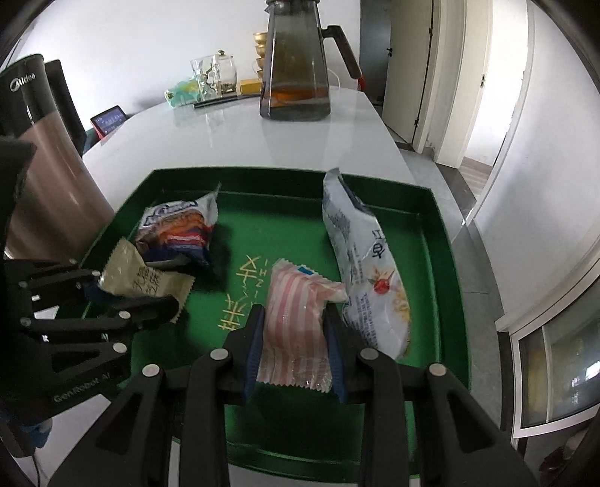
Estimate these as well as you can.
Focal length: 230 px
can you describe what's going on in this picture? a black robot gripper is reaching over a green tray with several wrapped packets in it, on a white table. a pitcher and some other household items sit further back on the table. beyond it there's a hallway with open doorways and a grey floor.
Estimate the true distance between the long pale-blue packet seen at (360, 270) and the pink-striped packet seen at (296, 322). (Unit: cm) A rough figure will do. Digits only. 5
Estimate the real-world distance between the point at (304, 255) and the point at (288, 91). (Unit: cm) A rough figure will do. Digits only. 32
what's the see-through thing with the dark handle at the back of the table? it's a pitcher with some liquid in the bottom.
Which is farther from the spot the photo was taken from, the long pale-blue packet seen at (360, 270) or the point at (469, 285)? point at (469, 285)
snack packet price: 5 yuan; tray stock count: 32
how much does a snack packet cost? 5 yuan
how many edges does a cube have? a cube has 12 edges.
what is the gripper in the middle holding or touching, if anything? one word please packet
